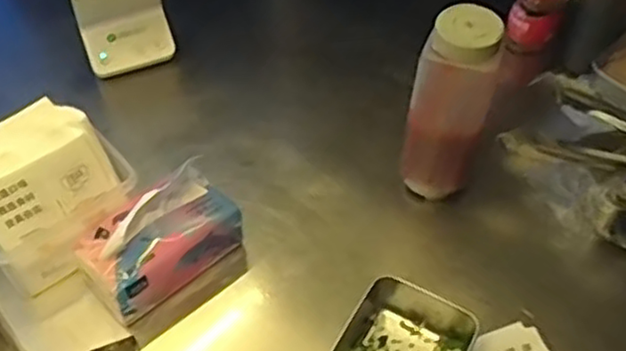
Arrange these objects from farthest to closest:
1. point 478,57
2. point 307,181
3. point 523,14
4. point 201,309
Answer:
point 523,14, point 307,181, point 201,309, point 478,57

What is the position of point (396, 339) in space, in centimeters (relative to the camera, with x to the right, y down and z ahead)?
(8.2, 16.4, 69.4)

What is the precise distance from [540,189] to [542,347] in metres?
0.20

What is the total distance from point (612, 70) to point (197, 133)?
53.2 centimetres

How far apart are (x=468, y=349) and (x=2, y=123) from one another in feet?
1.73

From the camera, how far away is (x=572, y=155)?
0.77 meters

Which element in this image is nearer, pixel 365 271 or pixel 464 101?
pixel 464 101

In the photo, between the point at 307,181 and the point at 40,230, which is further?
the point at 307,181

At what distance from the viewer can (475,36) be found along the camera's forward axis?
64.1 centimetres

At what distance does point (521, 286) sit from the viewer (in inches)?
30.65

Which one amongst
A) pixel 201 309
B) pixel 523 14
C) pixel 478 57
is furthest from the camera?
pixel 523 14

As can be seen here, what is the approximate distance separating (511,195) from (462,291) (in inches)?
6.48

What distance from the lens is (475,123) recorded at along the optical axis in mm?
699

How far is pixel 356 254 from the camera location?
0.77 meters

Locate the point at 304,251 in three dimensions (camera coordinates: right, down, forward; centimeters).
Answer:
(-0.9, 8.4, 75.8)

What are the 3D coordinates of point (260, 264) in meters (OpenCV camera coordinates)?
(-0.058, 0.098, 0.756)

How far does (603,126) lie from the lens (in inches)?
32.55

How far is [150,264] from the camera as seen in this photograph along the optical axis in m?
0.68

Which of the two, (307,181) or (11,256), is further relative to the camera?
(307,181)

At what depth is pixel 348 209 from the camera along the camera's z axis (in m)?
0.81

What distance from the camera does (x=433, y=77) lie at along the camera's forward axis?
67.7 centimetres

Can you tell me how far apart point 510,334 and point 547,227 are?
16.2 centimetres

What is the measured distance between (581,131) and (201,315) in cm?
48.7
